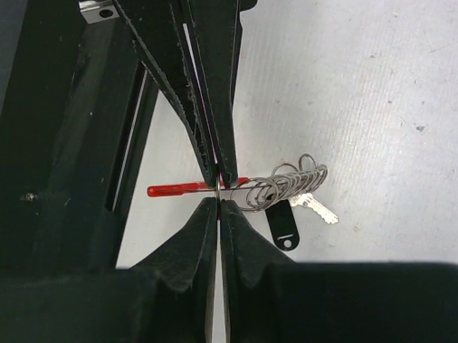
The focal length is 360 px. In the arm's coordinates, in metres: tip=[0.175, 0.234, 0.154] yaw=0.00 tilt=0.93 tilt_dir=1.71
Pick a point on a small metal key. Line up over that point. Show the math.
Small metal key: at (305, 200)
Going straight down, the gripper lands at: (254, 193)
Offset right in the picture ≈ 0.042 m
Offset up in the picture ≈ -0.005 m
Picture right, in the arm's axes = (cos(yaw), sin(yaw)) = (cos(0.00), sin(0.00)) = (1.000, 0.000)
Picture up, in the arm's axes = (-sin(yaw), cos(yaw)) = (0.000, 1.000)
Move = offset right × picture right + offset up × picture up = 0.042 × (1.000, 0.000) + (-0.005) × (0.000, 1.000) = (0.042, -0.005) m
New position = tip + move = (0.175, 0.234) + (0.042, -0.005) = (0.217, 0.229) m
Length of the move = √(0.042² + (-0.005)²) = 0.042 m
Lined up before moving (within 0.02 m)? 0.042 ≥ 0.02, so no
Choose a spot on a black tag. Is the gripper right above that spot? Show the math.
Black tag: at (279, 214)
Going straight down, the gripper lands at: (254, 193)
Offset right in the picture ≈ 0.020 m
Offset up in the picture ≈ -0.017 m
Picture right, in the arm's axes = (cos(yaw), sin(yaw)) = (cos(0.00), sin(0.00)) = (1.000, 0.000)
Picture up, in the arm's axes = (-sin(yaw), cos(yaw)) = (0.000, 1.000)
Move = offset right × picture right + offset up × picture up = 0.020 × (1.000, 0.000) + (-0.017) × (0.000, 1.000) = (0.020, -0.017) m
New position = tip + move = (0.175, 0.234) + (0.020, -0.017) = (0.195, 0.217) m
Length of the move = √(0.020² + (-0.017)²) = 0.026 m
Lined up (within 0.02 m)? 0.026 ≥ 0.02, so no
